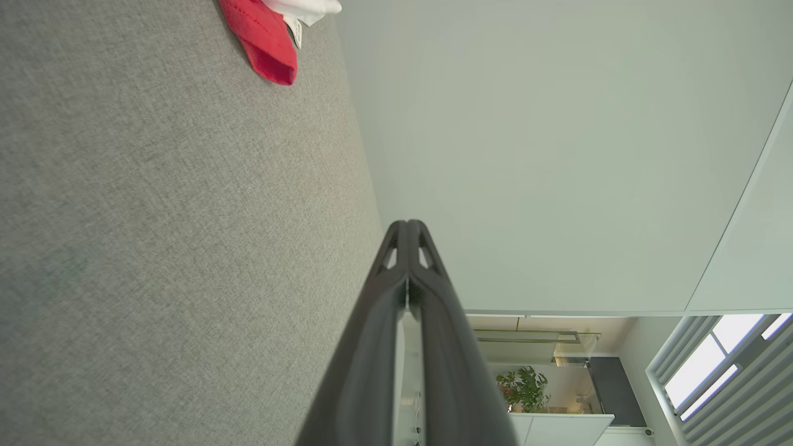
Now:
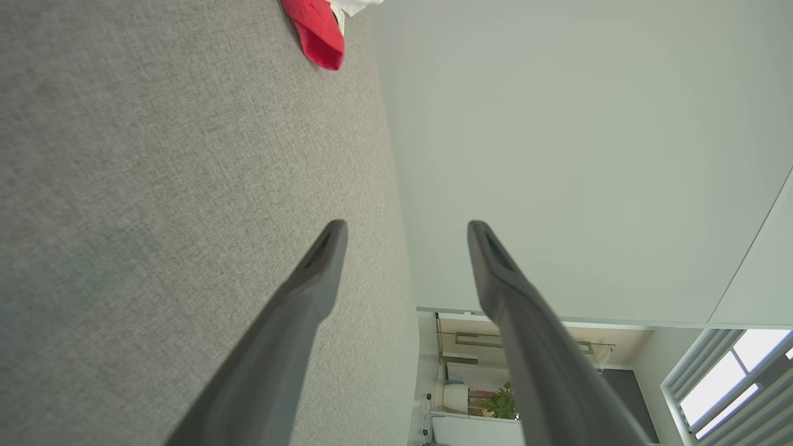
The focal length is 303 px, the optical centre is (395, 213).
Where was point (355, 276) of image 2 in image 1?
[325, 290]
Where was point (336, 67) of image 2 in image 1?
[289, 81]
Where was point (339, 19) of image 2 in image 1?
[294, 30]
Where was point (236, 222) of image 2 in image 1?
[181, 251]
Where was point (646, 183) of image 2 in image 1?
[619, 178]
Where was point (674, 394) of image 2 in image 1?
[658, 378]
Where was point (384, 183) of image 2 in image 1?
[355, 191]
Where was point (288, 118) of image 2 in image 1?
[237, 138]
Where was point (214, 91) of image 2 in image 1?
[148, 119]
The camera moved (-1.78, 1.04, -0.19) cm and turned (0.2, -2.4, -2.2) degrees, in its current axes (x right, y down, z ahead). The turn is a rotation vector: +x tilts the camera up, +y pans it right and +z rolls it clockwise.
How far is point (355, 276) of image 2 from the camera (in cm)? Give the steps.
Match in image 1: (325, 290)
Lens distortion: small
Without the rotation = (325, 290) rotated by (-0.2, 2.4, 2.2) degrees = (335, 288)
Disparity in x = 335 - 355 = -20 px
Pixels from centre = 335 - 395 = -60 px
Depth = (focal length * move right - pixels from centre * move ahead) / disparity = (303 * (-1.78) - (-60) * (-0.19)) / (-20) = (-539.34 - 11.4) / (-20) = -550.74 / (-20) = 27.5 cm
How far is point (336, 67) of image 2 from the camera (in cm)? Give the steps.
Match in image 1: (289, 81)
Lens distortion: small
Without the rotation = (289, 81) rotated by (-0.2, 2.4, 2.2) degrees = (308, 80)
Disparity in x = 308 - 336 = -28 px
Pixels from centre = 308 - 395 = -87 px
Depth = (focal length * move right - pixels from centre * move ahead) / disparity = (303 * (-1.78) - (-87) * (-0.19)) / (-28) = (-539.34 - 16.53) / (-28) = -555.87 / (-28) = 19.9 cm
